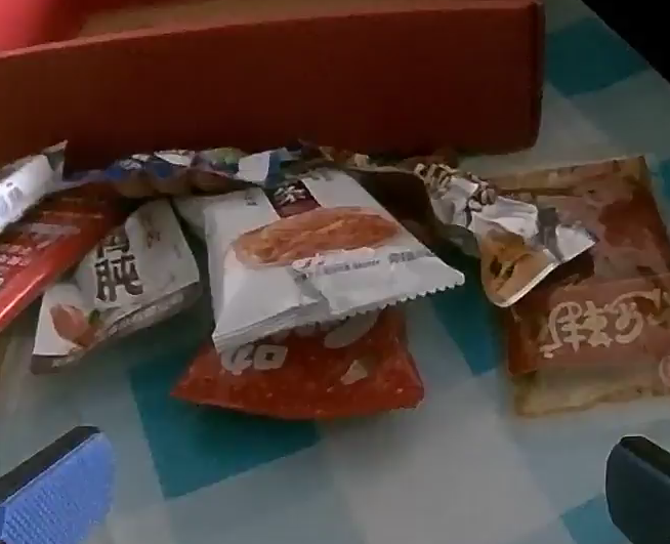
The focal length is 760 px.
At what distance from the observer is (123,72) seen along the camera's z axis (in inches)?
12.53

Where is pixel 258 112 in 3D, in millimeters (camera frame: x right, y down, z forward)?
(-34, -71, 334)

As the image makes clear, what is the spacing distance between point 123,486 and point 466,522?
114 mm

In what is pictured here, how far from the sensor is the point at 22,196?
297 millimetres

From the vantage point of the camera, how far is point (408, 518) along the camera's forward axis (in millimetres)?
227

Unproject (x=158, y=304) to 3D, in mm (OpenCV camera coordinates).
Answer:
(-63, 12, 269)

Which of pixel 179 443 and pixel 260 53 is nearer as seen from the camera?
pixel 179 443

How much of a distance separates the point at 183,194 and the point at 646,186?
7.49 inches

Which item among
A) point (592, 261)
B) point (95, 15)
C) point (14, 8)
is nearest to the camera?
point (592, 261)

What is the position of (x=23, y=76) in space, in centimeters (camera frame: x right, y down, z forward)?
(-14.3, -8.8, 31.9)

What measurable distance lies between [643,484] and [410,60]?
0.784ft

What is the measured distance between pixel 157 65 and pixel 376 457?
0.624ft

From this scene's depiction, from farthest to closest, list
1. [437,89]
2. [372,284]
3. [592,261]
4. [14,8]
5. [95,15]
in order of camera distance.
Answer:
[95,15]
[14,8]
[437,89]
[592,261]
[372,284]

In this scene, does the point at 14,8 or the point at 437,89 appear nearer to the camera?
the point at 437,89

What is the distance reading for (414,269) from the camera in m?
0.241

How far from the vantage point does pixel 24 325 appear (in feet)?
0.934

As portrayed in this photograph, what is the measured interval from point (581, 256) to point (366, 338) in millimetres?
89

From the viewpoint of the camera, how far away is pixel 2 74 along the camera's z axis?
1.044 feet

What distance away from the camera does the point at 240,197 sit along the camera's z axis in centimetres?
28.4

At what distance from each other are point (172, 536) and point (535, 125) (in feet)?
0.759

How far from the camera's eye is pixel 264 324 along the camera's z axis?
233mm

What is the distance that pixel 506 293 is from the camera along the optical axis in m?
0.262

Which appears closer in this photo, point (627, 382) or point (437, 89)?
point (627, 382)
